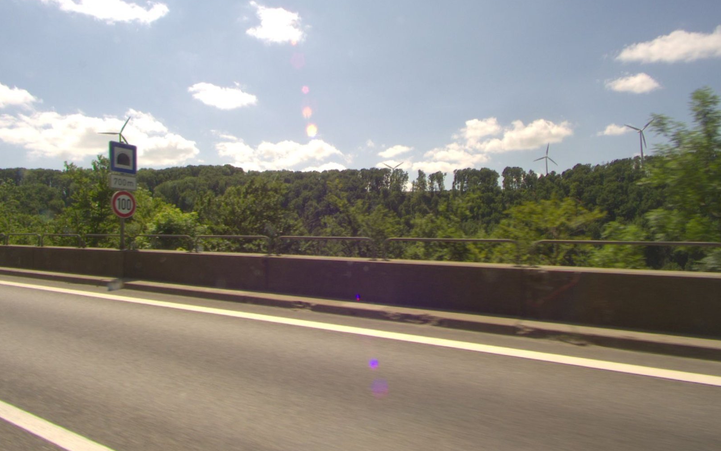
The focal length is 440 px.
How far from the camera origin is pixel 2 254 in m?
15.0

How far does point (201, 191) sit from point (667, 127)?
2239 cm

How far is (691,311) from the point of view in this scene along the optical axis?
5.75 m

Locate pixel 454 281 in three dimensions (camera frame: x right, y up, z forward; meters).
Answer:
(1.50, -0.87, 7.18)

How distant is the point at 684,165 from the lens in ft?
37.5

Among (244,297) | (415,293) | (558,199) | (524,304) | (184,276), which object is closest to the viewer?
(524,304)

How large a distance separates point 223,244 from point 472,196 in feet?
30.3

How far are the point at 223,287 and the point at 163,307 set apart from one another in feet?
5.52

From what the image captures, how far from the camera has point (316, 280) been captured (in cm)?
846

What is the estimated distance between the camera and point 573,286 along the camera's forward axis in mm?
6387

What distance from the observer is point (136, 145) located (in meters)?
12.6

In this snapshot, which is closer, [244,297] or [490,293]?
[490,293]

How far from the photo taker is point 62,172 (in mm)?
23165

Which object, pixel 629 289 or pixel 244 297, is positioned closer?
pixel 629 289

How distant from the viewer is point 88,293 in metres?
9.67

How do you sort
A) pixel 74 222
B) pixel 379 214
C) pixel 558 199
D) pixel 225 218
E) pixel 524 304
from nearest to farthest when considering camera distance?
pixel 524 304, pixel 558 199, pixel 225 218, pixel 379 214, pixel 74 222

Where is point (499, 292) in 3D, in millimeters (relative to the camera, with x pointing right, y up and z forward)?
(2103, -977, 6851)

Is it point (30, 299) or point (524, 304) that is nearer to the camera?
point (524, 304)

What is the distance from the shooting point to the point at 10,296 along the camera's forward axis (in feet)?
30.0

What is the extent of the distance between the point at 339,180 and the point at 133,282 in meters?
9.68

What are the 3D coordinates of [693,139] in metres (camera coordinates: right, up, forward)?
(8.54, 2.12, 11.81)

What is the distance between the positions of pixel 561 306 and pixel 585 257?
457 inches

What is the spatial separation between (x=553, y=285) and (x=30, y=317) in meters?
8.31
